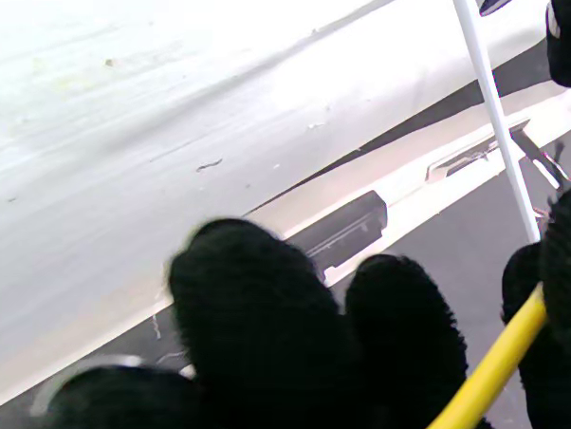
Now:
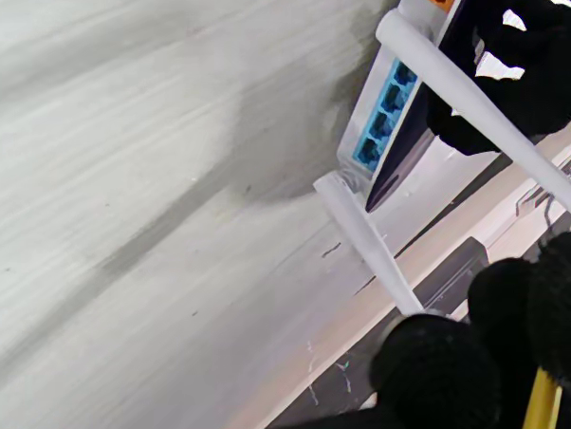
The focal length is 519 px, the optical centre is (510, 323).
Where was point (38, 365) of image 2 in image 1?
out of view
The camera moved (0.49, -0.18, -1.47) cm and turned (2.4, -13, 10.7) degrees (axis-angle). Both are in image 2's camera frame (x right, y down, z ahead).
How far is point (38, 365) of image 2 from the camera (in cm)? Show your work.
Same point in image 1: out of view, so can't triangulate
Estimated depth ≈ 20.0 cm
